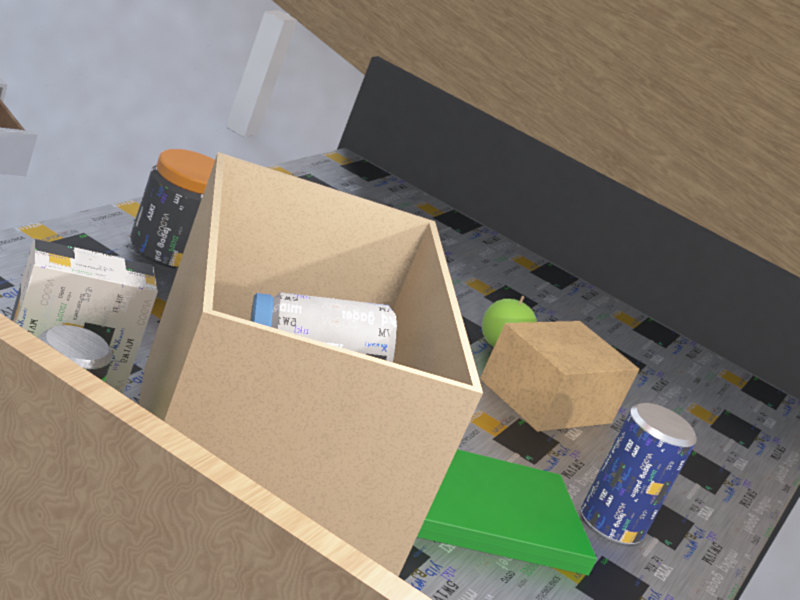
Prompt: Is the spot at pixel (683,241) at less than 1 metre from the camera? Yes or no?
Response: no

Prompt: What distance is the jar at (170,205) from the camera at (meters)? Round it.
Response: roughly 1.4 metres

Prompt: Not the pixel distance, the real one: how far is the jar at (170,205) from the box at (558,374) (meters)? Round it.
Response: roughly 0.4 metres

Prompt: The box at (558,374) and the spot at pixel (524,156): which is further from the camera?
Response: the spot at pixel (524,156)

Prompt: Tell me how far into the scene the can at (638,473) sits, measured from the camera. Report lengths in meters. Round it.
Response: roughly 1.2 metres

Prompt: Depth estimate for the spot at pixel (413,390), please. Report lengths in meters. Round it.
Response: roughly 0.9 metres

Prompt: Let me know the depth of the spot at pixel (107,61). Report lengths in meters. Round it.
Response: roughly 4.6 metres

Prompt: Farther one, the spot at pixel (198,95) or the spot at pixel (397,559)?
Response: the spot at pixel (198,95)

